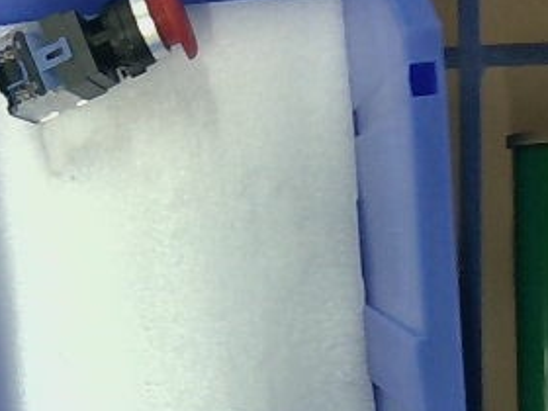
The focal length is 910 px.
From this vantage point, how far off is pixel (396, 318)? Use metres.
approximately 0.329 m
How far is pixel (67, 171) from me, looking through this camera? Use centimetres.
approximately 38.8 cm
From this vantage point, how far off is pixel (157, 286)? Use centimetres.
approximately 38.6 cm
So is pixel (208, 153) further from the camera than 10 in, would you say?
yes
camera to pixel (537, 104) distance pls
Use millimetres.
approximately 428 mm
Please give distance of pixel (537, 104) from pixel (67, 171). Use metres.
approximately 0.213 m
